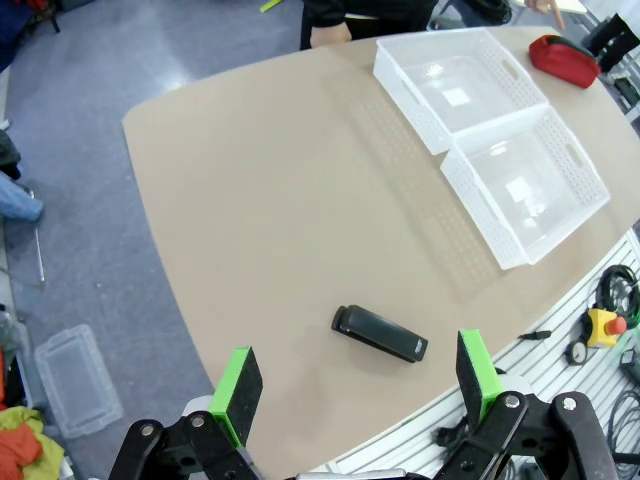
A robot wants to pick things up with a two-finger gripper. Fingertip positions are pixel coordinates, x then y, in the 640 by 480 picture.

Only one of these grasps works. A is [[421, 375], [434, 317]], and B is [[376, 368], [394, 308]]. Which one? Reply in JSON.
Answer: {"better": "B", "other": "slips"}

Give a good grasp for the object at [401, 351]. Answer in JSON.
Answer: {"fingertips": [[373, 355], [389, 316]]}

